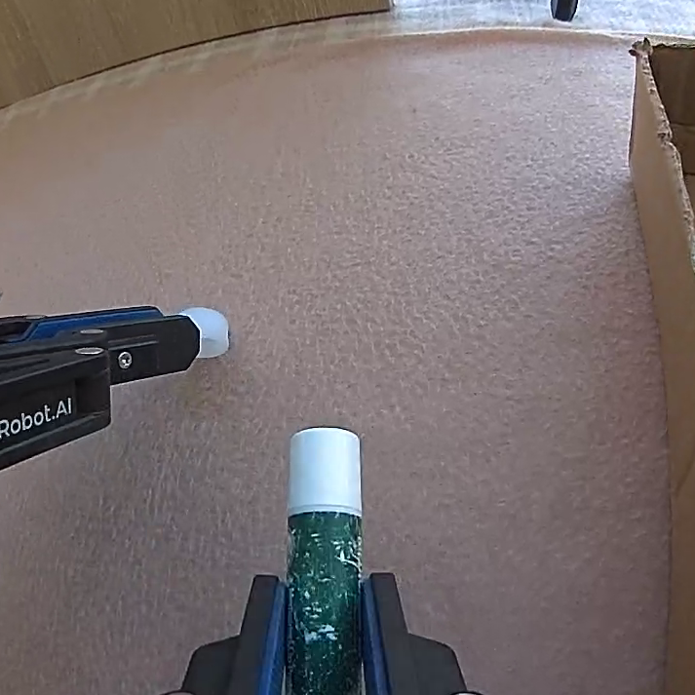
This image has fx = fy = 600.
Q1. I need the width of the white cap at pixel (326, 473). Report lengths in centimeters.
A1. 1.5 cm

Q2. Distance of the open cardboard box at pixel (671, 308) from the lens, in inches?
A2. 6.2 in

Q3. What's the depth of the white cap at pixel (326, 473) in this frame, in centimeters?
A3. 12.5 cm

